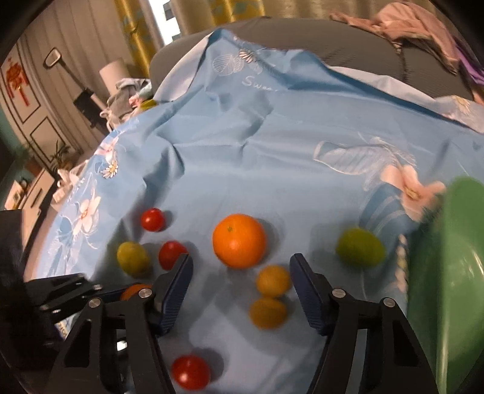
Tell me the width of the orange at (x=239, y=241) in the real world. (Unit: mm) 42 mm.
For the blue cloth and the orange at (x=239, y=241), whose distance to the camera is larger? The blue cloth.
